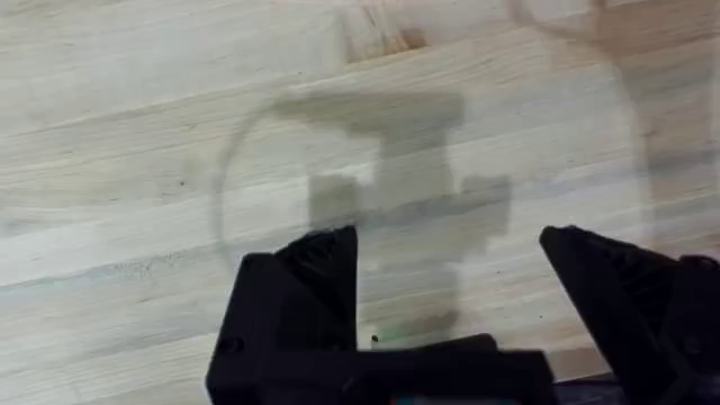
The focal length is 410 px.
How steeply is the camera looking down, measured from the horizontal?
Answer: 81 degrees
